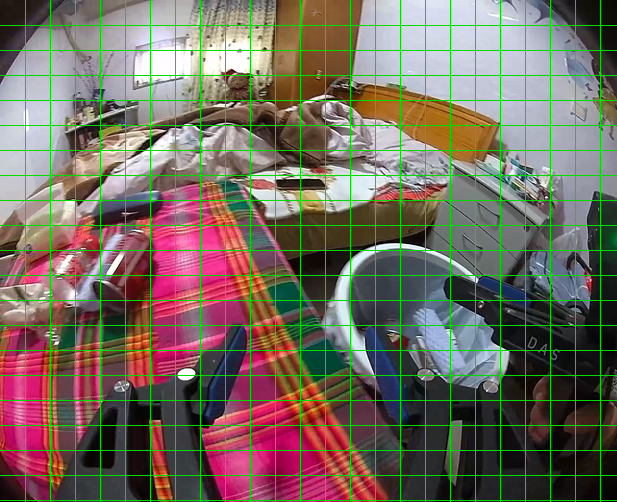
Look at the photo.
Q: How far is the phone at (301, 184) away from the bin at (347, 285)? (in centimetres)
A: 54.4
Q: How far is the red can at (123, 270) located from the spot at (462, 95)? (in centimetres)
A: 154.4
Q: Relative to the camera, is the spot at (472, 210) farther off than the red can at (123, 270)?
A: yes
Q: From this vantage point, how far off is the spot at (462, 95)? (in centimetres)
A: 82.5
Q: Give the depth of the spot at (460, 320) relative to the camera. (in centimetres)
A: 30.0
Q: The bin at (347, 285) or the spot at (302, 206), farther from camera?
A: spot at (302, 206)
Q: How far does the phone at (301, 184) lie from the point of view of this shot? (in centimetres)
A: 72.0
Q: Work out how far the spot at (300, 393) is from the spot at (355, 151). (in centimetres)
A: 91.4
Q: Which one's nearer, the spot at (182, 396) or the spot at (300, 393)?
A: spot at (182, 396)
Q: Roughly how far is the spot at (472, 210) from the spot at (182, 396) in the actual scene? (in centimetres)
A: 90.3
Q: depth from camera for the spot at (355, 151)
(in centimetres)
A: 86.2
